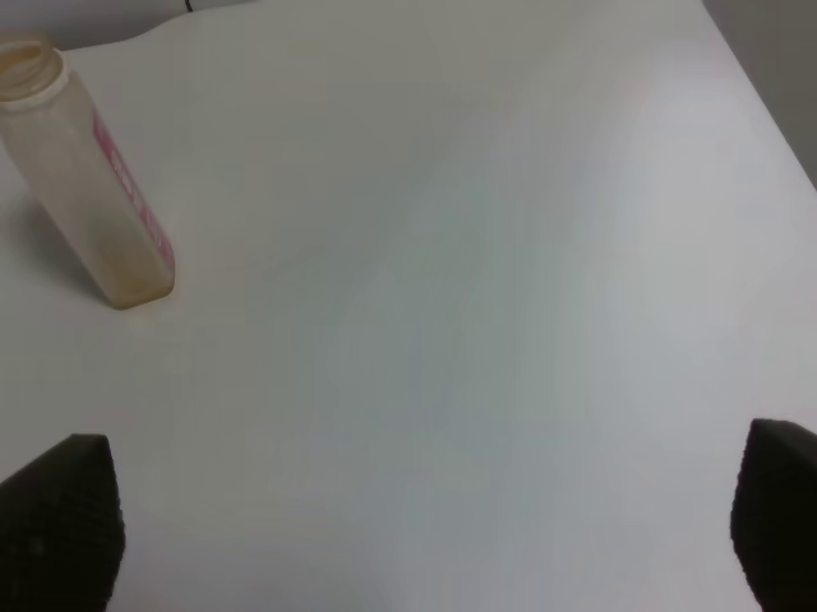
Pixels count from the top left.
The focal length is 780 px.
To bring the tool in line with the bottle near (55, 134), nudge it left.
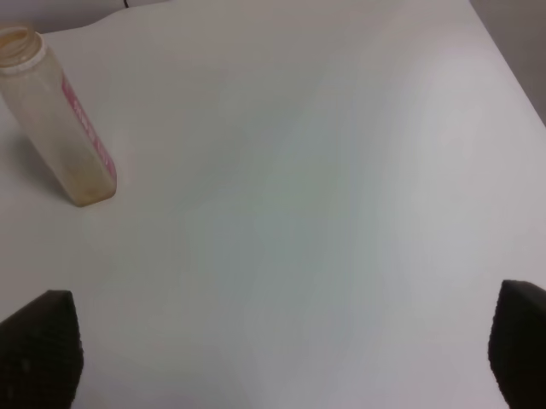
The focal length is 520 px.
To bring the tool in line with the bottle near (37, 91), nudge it left.
